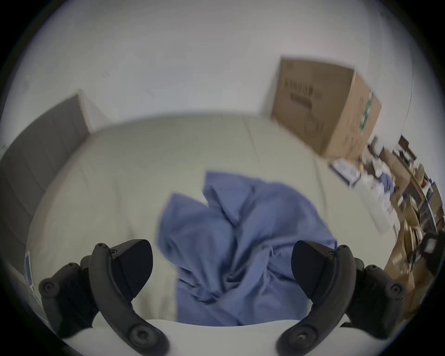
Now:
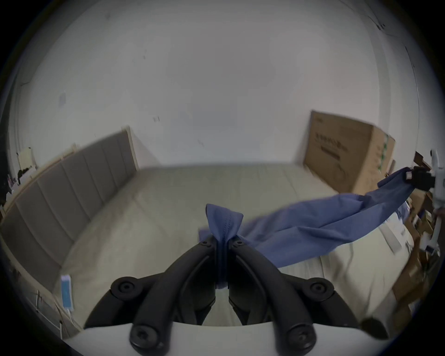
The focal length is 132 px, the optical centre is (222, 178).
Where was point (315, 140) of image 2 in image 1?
[285, 88]
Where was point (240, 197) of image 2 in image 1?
[179, 141]
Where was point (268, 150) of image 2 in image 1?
[228, 97]
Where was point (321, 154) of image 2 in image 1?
[290, 102]
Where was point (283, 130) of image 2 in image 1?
[245, 76]
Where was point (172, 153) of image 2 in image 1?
[122, 108]
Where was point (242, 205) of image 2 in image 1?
[178, 148]
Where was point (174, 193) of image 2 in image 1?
[112, 146]
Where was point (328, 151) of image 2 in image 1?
[299, 98]
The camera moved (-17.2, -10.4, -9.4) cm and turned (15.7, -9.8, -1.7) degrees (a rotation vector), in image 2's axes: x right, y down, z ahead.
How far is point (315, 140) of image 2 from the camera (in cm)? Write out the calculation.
Match in image 1: (285, 88)
Lens distortion: too large to triangulate
Depth ≈ 87.2 cm
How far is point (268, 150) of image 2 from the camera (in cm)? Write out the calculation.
Match in image 1: (228, 97)
Lens distortion: too large to triangulate
Depth ≈ 102.7 cm
